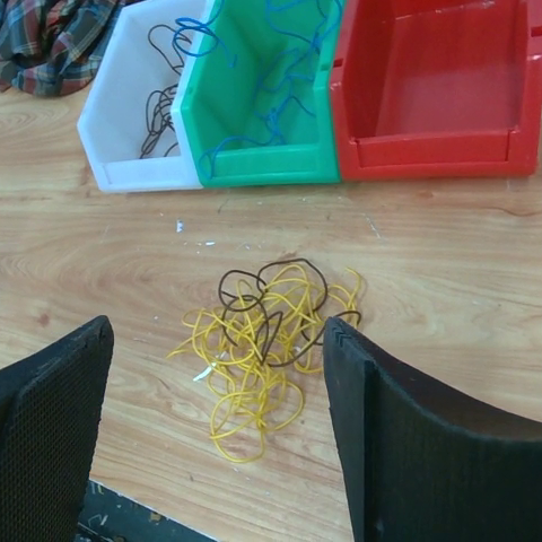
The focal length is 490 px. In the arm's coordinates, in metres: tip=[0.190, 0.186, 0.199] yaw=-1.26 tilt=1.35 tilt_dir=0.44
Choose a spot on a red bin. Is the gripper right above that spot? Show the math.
Red bin: at (444, 61)
Going straight down, the gripper lands at: (376, 417)
Error right in the image ≈ 0.084 m
Error up in the image ≈ 0.256 m
Image right, in the arm's axes = (cos(yaw), sin(yaw)) = (cos(-1.26), sin(-1.26)) = (0.306, -0.952)
Image up, in the arm's axes = (-sin(yaw), cos(yaw)) = (0.952, 0.306)
Move = error right * image right + error up * image up = 0.084 * (0.306, -0.952) + 0.256 * (0.952, 0.306) = (0.269, -0.002) m
New position = tip + move = (0.190, 0.186) + (0.269, -0.002) = (0.459, 0.184) m
Distance to move = sqrt(0.269^2 + (-0.002)^2) = 0.269 m
Lined up (within 0.02 m)? 0.269 >= 0.02, so no
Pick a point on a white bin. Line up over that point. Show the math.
White bin: at (134, 73)
Going straight down, the gripper lands at: (376, 417)
Error right in the image ≈ -0.189 m
Error up in the image ≈ 0.339 m
Image right, in the arm's axes = (cos(yaw), sin(yaw)) = (cos(-1.26), sin(-1.26)) = (0.306, -0.952)
Image up, in the arm's axes = (-sin(yaw), cos(yaw)) = (0.952, 0.306)
Move = error right * image right + error up * image up = -0.189 * (0.306, -0.952) + 0.339 * (0.952, 0.306) = (0.265, 0.284) m
New position = tip + move = (0.190, 0.186) + (0.265, 0.284) = (0.455, 0.470) m
Distance to move = sqrt(0.265^2 + 0.284^2) = 0.388 m
Lined up before the move (within 0.02 m)? 0.388 >= 0.02, so no
